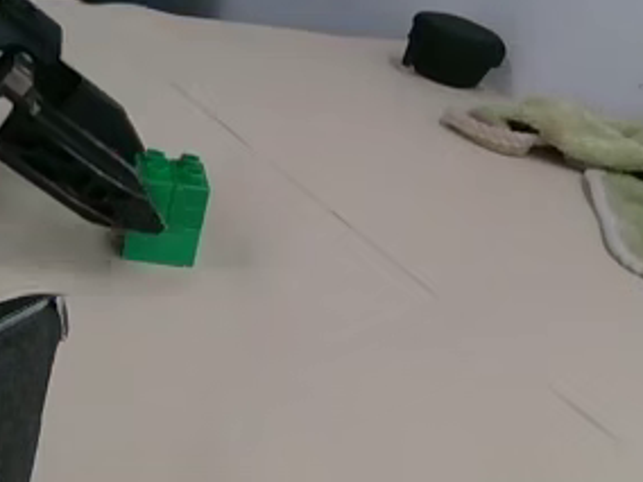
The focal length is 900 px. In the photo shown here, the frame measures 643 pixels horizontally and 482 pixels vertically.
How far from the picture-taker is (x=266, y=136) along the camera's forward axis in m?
0.581

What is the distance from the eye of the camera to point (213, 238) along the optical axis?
41.9 centimetres

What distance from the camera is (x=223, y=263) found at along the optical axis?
40.0 cm

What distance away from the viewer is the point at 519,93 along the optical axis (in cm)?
92.1

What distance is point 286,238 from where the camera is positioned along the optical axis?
0.443 m

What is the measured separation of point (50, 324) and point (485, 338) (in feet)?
1.065

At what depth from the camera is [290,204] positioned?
487 mm

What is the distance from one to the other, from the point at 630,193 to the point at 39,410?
617mm

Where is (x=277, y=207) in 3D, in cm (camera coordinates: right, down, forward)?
(-2.3, -1.8, 47.8)

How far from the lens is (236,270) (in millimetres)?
396

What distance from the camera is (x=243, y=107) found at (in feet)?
2.050

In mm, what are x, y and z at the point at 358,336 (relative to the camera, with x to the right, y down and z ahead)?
(16, 40, 374)

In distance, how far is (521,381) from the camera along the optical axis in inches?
14.83

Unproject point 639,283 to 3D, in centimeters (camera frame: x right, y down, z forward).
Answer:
(18.5, 2.5, 51.9)
